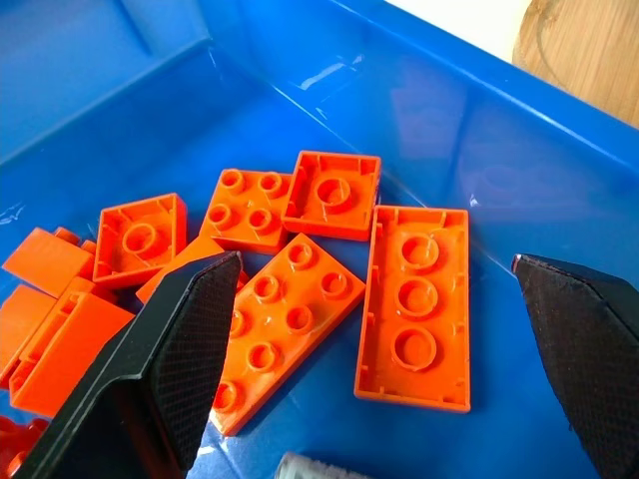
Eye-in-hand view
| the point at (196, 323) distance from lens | 0.07 m |
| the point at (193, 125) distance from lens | 0.19 m |
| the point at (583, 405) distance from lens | 0.07 m |
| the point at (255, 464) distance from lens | 0.11 m |
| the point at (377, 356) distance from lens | 0.12 m |
